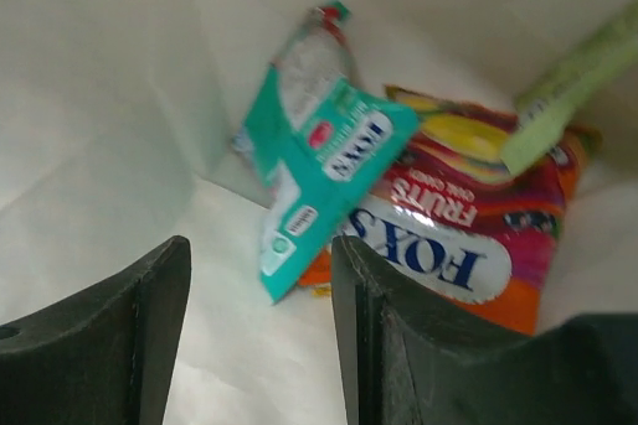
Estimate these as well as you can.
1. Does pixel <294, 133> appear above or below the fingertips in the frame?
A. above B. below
A
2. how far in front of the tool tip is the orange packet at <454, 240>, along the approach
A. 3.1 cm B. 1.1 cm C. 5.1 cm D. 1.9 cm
C
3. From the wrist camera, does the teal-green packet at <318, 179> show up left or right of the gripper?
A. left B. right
B
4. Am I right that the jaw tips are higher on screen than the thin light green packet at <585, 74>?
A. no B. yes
A
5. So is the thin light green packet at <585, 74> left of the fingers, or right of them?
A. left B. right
B
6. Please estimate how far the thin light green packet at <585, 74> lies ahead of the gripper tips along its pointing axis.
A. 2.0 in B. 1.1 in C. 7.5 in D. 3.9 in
D
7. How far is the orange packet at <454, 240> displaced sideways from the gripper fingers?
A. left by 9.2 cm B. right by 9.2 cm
B
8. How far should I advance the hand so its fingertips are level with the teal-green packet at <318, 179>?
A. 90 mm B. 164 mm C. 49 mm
A
